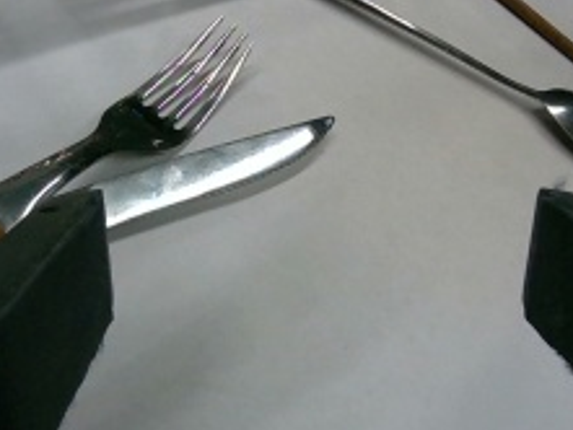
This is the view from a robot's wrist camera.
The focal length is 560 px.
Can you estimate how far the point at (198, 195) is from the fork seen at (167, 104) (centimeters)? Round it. My estimate is 3 cm.
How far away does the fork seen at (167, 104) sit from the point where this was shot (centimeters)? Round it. About 18 cm from the camera.
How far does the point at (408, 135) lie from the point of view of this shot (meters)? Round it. 0.21 m from the camera.
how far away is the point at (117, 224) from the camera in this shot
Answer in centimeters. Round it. I'd say 15 cm.
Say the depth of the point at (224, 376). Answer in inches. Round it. About 6 in.
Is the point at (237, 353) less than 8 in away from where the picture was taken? Yes
